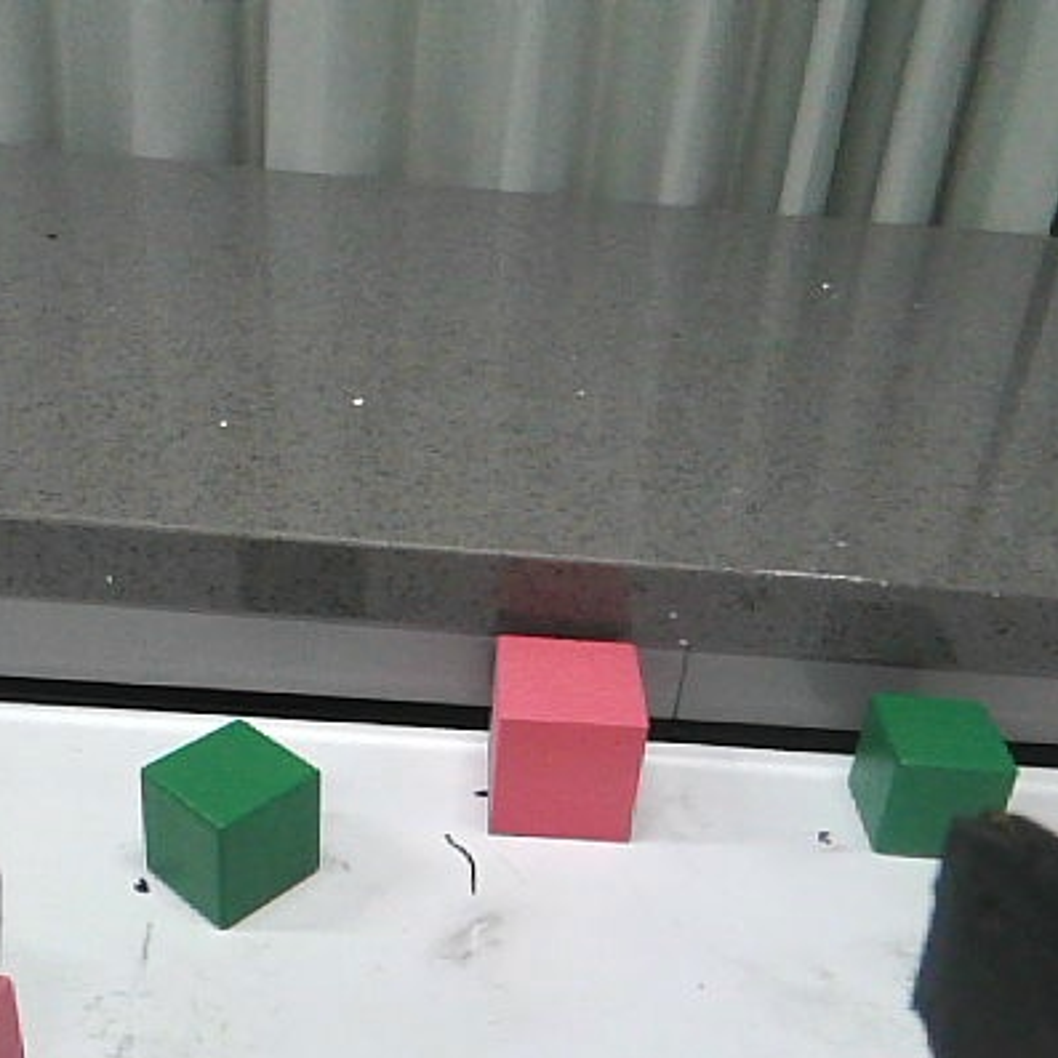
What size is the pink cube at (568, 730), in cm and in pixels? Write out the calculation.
Actual size ≈ 8.0 cm
Edge pixels: (562, 834), (574, 640)
Size in the image = √((574 - 562)² + (834 - 640)²) = 194 px
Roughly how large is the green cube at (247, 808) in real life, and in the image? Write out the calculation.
Actual size ≈ 7.2 cm
Edge pixels: (153, 868), (313, 766)
Size in the image = √((313 - 153)² + (868 - 766)²) = 190 px
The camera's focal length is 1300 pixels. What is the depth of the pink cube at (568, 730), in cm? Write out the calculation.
Depth = focal length · actual size / size in the image = 1300 · 8.0 / 194 = 53.6 cm
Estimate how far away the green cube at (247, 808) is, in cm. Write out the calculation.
Depth = focal length · actual size / size in the image = 1300 · 7.2 / 190 = 49.3 cm
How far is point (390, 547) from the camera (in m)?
0.549
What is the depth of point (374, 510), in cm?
57.3
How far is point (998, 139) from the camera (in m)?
1.094
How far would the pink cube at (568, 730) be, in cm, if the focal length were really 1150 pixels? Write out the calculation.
Depth = focal length · actual size / size in the image = 1150 · 8.0 / 194 = 47.4 cm
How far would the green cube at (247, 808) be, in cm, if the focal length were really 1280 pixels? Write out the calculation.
Depth = focal length · actual size / size in the image = 1280 · 7.2 / 190 = 48.5 cm
